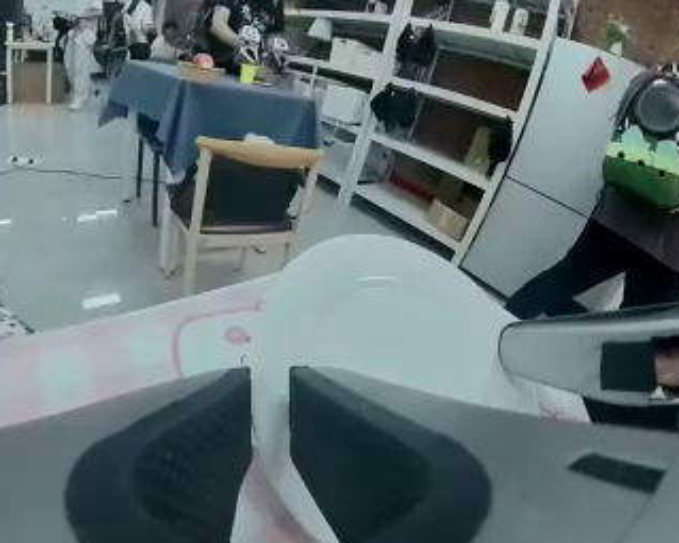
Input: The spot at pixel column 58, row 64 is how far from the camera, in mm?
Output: 2445 mm from the camera.
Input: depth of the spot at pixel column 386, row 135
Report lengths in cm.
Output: About 237.2 cm from the camera.
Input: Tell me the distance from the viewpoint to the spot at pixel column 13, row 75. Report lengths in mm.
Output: Close to 2052 mm.
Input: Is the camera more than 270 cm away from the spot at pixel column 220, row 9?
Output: no
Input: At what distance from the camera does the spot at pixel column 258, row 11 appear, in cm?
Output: 135.7 cm from the camera.
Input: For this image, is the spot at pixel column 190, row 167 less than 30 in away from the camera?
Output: no
